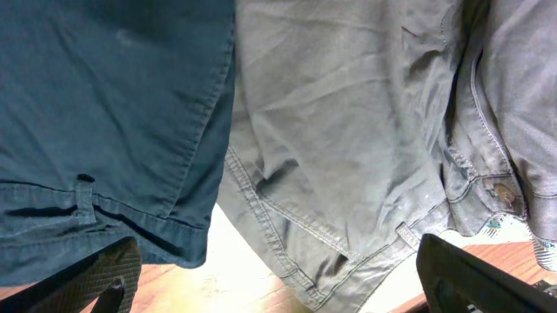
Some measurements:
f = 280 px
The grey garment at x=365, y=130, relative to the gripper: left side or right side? Right
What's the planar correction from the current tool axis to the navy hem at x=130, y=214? Left 4.3 inches, down 2.2 inches
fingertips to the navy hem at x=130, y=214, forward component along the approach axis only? About 3.9 inches
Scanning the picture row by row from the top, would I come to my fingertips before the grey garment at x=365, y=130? No
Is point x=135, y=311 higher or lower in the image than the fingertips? Lower
